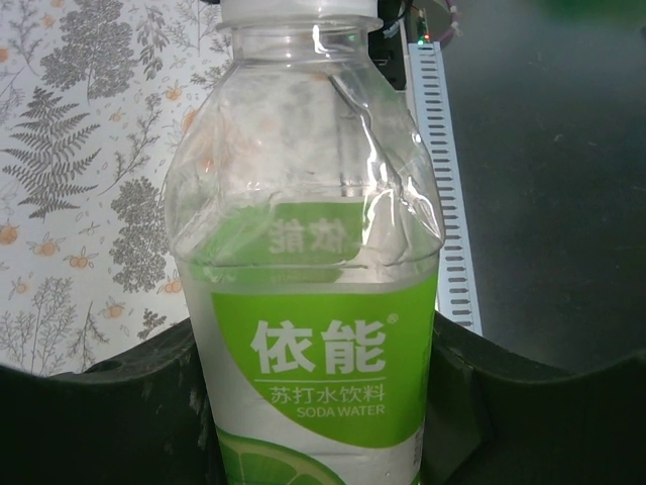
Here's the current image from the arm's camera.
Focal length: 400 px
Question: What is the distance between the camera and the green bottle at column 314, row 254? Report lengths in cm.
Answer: 7.0 cm

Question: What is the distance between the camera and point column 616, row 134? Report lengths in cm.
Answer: 45.6 cm

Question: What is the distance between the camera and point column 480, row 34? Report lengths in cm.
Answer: 49.0 cm

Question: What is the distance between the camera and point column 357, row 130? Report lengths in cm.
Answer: 7.4 cm

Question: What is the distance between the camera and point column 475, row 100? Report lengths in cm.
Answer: 46.1 cm

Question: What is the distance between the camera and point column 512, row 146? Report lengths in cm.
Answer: 44.5 cm

